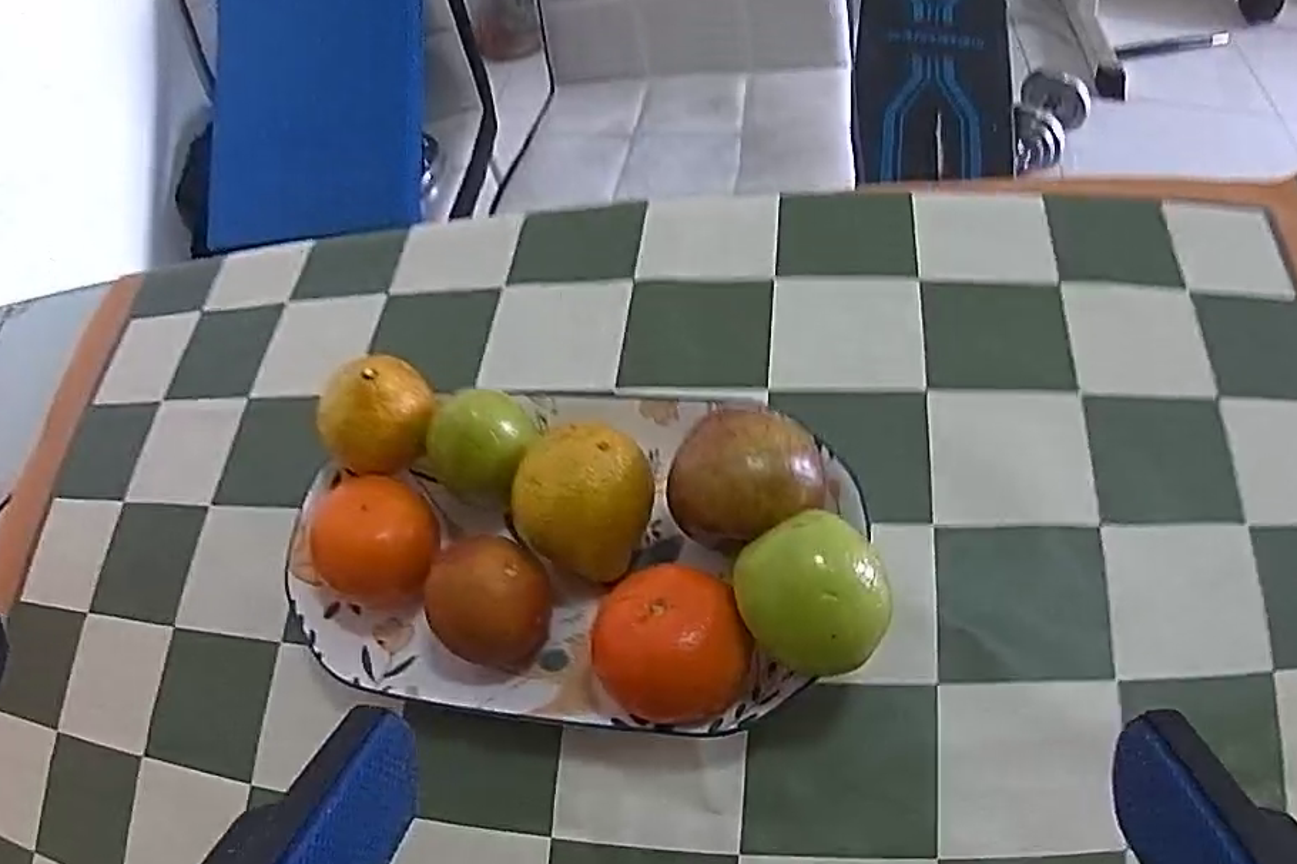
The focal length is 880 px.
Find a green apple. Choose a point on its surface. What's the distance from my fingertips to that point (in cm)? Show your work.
Where the fingertips would meet: pixel (768, 711), depth ≈ 12.9 cm
Green apple: pixel (811, 583), depth ≈ 30.8 cm
Forward = object depth − fingertip depth = 30.8 − 12.9 = 17.9 cm
Right of the fingertips ≈ 1.7 cm
Down from the fingertips ≈ 0.4 cm
Total distance = √(forward² + right² + down²) = √(17.9² + 1.7² + 0.4²) = 18.0 cm
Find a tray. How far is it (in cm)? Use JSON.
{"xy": [384, 655], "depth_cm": 37.1}
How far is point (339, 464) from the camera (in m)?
0.38
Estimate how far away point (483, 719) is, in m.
0.36
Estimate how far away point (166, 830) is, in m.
0.34
